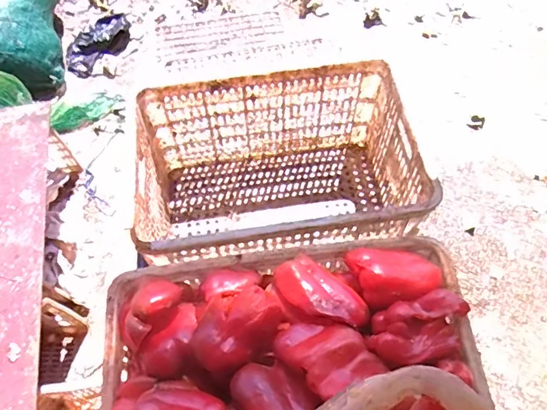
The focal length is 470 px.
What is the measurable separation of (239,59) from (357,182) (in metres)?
0.502

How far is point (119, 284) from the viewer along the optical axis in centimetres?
70.2

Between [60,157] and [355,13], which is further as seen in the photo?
[355,13]

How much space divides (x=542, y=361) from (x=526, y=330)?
99 millimetres

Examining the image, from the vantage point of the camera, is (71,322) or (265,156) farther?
(71,322)

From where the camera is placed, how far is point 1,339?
118.8cm

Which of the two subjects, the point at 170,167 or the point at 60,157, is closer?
the point at 170,167

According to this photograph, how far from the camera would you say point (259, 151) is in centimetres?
113.4

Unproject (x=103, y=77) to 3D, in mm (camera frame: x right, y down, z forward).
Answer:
(-757, -566, 2083)

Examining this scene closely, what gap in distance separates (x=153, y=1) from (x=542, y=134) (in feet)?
6.102

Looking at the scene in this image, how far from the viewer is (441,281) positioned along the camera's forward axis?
684mm

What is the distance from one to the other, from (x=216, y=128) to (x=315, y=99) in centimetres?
23.2

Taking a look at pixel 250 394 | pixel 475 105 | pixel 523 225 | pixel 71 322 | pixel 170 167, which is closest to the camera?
pixel 250 394

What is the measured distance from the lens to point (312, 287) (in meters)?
0.656

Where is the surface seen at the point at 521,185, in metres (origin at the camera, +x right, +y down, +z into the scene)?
(0.930, -0.074, 1.756)

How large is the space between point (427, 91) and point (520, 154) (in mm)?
442

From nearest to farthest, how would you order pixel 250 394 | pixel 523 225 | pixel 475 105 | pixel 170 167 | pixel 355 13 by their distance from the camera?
1. pixel 250 394
2. pixel 170 167
3. pixel 523 225
4. pixel 475 105
5. pixel 355 13

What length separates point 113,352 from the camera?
658 millimetres

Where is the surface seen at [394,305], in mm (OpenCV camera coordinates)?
(166, 138, 643)

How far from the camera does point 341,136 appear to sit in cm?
112.9

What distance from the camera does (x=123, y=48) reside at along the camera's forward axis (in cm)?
212.1

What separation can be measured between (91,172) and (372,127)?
3.945ft

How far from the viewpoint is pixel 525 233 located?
65.47 inches
